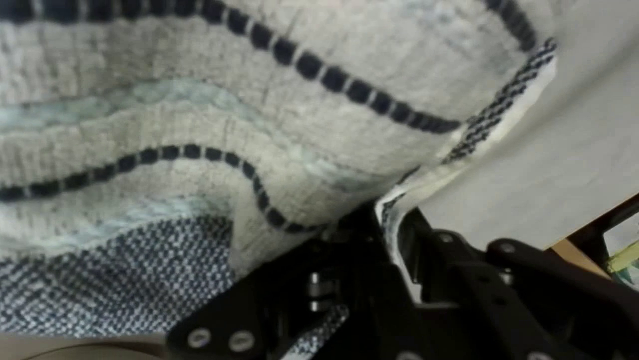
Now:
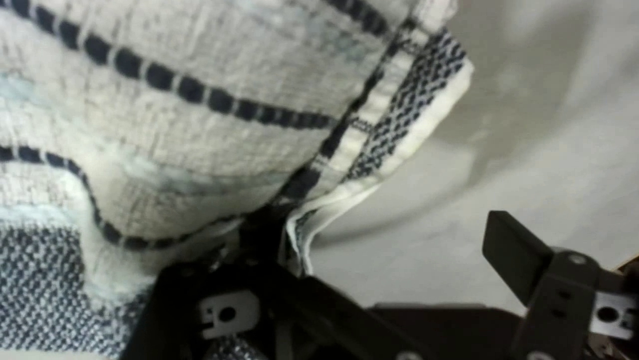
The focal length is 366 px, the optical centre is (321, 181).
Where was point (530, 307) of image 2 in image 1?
on the gripper
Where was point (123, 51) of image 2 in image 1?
moved
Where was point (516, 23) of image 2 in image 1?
out of view
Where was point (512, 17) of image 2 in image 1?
out of view
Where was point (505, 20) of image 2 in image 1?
out of view
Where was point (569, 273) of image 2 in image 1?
on the gripper
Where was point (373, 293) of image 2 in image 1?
hidden
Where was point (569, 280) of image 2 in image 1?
on the gripper
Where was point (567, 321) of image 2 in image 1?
on the gripper
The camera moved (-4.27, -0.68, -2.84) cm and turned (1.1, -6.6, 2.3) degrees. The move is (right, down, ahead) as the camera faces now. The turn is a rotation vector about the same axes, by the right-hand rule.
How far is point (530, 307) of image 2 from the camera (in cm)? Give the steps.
Same point in image 1: it moves with the camera, so can't triangulate
Depth by eye ~ 8.8 cm
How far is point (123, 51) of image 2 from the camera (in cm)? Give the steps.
Same point in image 1: it moved, so can't triangulate
Depth by eye ~ 7.5 cm
